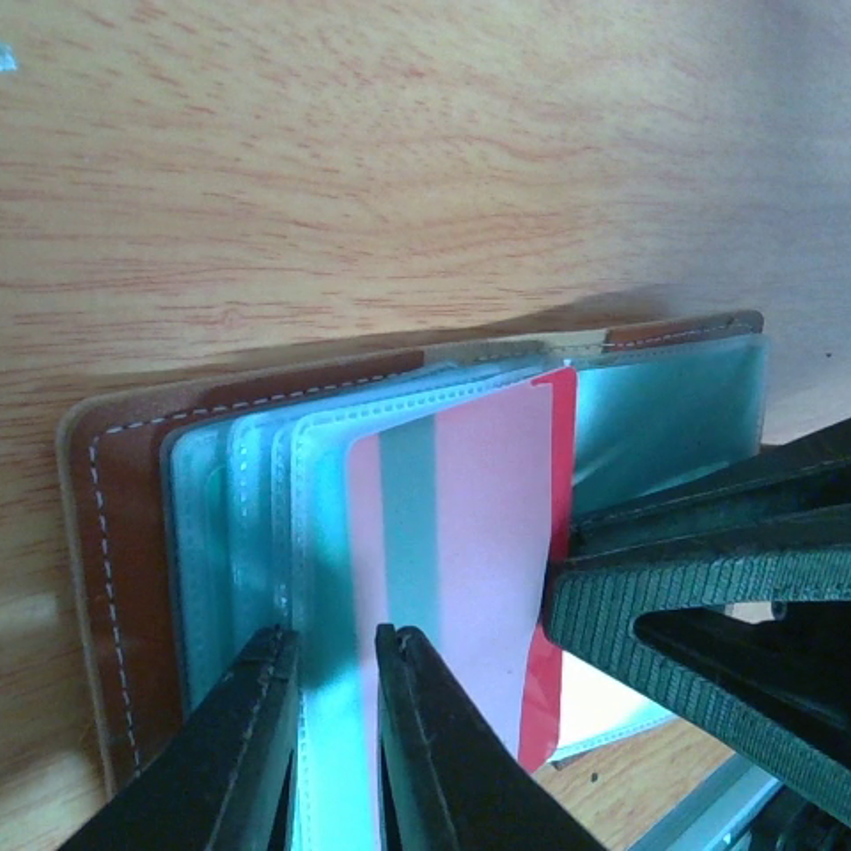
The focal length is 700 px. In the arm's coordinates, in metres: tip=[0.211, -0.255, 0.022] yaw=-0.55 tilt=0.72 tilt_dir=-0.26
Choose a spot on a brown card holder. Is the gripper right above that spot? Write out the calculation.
Brown card holder: pixel (112, 435)
Where the gripper would land: (325, 656)
Offset right in the picture ≈ -0.024 m
Offset up in the picture ≈ 0.035 m
Picture right, in the arm's axes = (cos(yaw), sin(yaw)) = (cos(-0.55), sin(-0.55)) = (0.853, -0.523)
Picture up, in the arm's axes = (-sin(yaw), cos(yaw)) = (0.523, 0.853)
Move = offset right · picture right + offset up · picture up = -0.024 · (0.853, -0.523) + 0.035 · (0.523, 0.853) = (-0.002, 0.042) m
New position = tip + move = (0.211, -0.255) + (-0.002, 0.042) = (0.209, -0.213) m
Length of the move = √((-0.002)² + 0.042²) = 0.042 m
Lined up (within 0.02 m)? 0.042 ≥ 0.02, so no
